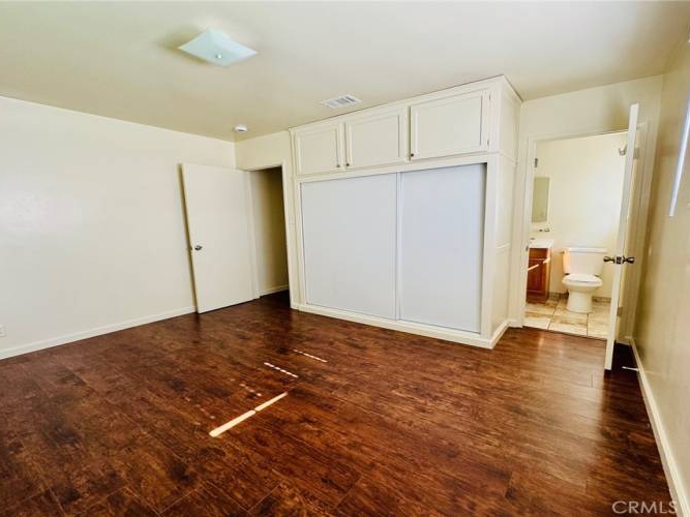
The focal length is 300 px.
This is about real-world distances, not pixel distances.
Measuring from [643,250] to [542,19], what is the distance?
214cm

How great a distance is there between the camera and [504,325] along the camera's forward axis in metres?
3.14

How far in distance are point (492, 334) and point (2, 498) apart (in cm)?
329

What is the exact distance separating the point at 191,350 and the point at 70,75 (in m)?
2.47

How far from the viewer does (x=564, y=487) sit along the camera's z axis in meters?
1.34

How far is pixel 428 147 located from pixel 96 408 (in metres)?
3.30

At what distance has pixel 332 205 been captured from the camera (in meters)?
3.68

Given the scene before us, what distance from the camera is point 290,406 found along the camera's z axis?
204 cm

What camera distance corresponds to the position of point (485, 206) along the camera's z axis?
8.65 ft

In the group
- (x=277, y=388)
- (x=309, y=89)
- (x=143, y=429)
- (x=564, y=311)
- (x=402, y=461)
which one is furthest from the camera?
(x=564, y=311)

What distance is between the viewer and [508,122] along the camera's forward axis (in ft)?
8.88

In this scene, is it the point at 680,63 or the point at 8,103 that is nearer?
the point at 680,63

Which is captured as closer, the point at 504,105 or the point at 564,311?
the point at 504,105

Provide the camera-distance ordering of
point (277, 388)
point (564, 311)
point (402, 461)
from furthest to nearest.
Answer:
point (564, 311)
point (277, 388)
point (402, 461)

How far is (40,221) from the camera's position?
3107 mm

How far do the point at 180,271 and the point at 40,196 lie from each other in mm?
1527

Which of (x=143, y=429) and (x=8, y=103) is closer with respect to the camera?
(x=143, y=429)

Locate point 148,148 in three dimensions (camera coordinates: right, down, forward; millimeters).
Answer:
(-2360, -1330, 3751)

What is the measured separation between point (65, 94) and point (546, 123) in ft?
14.6

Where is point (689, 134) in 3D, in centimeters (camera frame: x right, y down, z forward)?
(193, -69, 163)

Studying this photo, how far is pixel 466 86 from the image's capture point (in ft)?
8.44

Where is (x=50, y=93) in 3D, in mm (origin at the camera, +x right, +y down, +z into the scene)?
(-2605, -1463, 2787)

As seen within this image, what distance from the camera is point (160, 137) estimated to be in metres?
3.85
